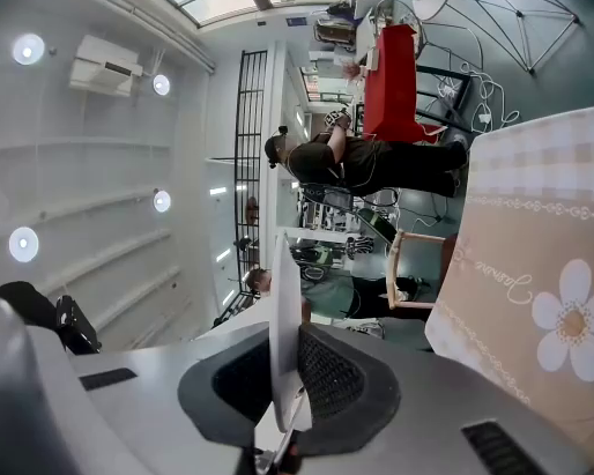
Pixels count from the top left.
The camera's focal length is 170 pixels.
<question>How far is the surface at [444, 222] from the surface at [240, 171] (metres)?</question>
<answer>5.01</answer>
<question>How far into the scene is the surface at [237, 105], counting from the camera (metres)?</question>
<answer>4.06</answer>
<question>So how far away from us is the surface at [151, 251] in this picture (metres)?</question>
<answer>4.70</answer>
<question>Which one is closer to the lens, the surface at [240, 171] or the surface at [408, 132], in this image?</question>
<answer>surface at [408, 132]</answer>
